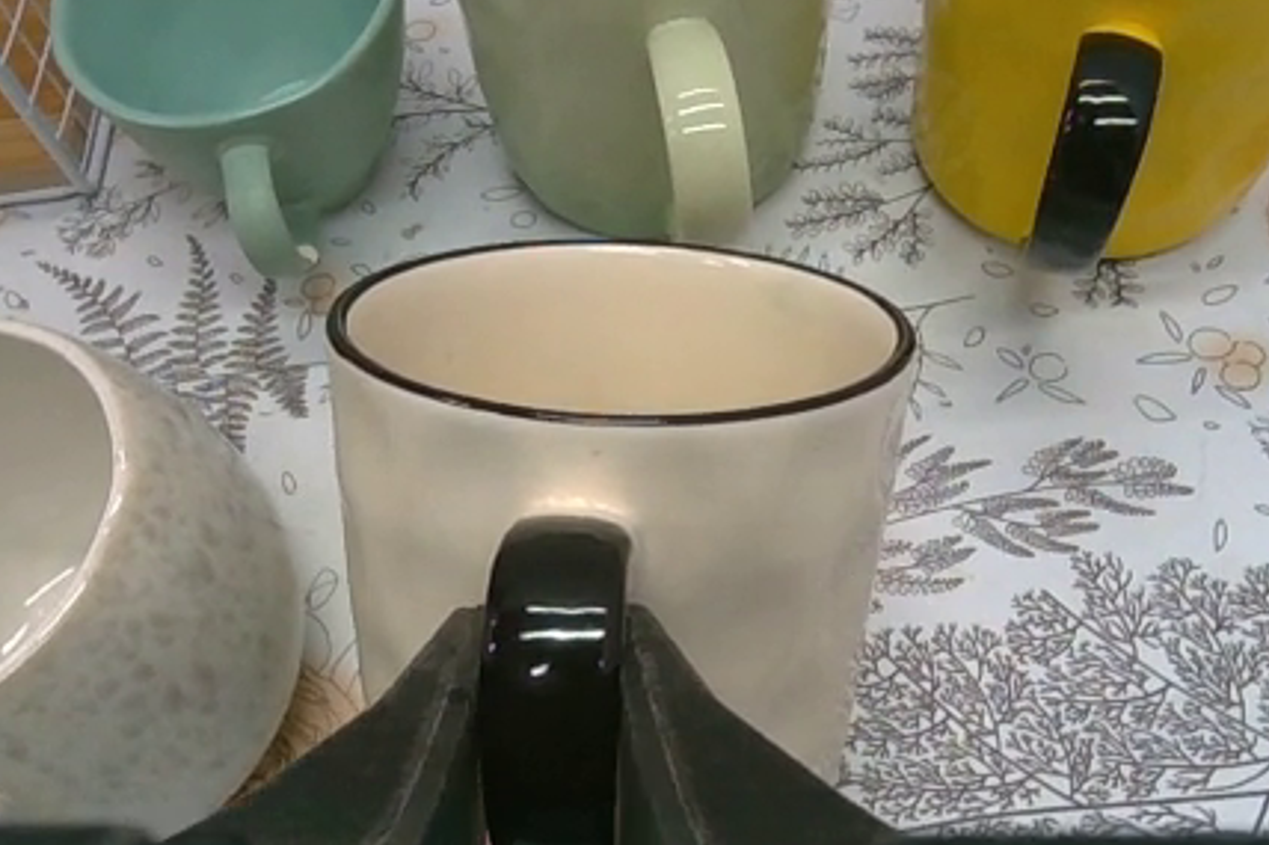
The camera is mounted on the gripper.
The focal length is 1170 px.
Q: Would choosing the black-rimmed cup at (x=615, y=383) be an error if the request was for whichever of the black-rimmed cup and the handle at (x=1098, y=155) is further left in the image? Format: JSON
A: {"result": "no"}
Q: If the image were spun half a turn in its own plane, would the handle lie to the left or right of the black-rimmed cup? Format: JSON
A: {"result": "left"}
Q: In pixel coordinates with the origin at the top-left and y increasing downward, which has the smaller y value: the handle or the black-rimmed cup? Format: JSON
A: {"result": "the handle"}
